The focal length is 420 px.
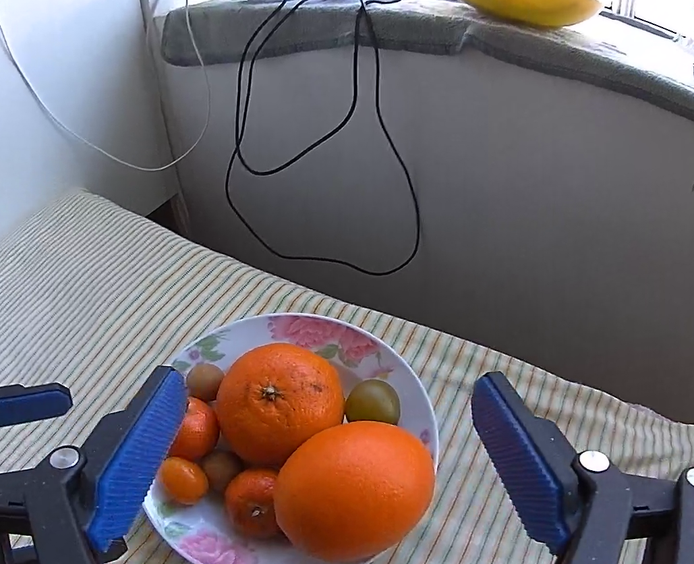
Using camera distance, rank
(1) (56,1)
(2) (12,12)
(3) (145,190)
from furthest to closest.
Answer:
(3) (145,190) > (1) (56,1) > (2) (12,12)

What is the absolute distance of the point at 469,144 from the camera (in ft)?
1.286

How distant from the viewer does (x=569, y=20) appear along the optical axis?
308 millimetres

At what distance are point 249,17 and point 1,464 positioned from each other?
508mm

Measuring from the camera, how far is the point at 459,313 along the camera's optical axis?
54.2 centimetres

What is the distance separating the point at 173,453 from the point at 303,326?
0.120 metres

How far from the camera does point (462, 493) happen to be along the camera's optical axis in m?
0.222

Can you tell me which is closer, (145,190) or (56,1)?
(56,1)

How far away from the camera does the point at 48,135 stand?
41.7 centimetres

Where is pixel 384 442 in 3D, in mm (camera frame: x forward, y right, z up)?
(169, 17, -69)

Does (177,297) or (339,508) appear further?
(177,297)

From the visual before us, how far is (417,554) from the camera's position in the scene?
19.6 cm

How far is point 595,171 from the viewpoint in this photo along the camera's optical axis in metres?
0.341

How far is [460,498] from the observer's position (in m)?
0.220

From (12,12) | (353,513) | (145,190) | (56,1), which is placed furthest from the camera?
(145,190)

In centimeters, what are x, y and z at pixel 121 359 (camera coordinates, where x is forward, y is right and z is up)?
(28.8, -17.5, -6.3)

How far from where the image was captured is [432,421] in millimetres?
225

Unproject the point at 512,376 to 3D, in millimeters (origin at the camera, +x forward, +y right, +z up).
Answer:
(276, 119, -68)

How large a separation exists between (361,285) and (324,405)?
393mm

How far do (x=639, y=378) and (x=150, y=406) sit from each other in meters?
0.589

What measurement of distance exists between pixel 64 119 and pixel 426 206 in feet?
1.597

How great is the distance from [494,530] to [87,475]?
0.225 m

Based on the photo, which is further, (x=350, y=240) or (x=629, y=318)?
(x=350, y=240)
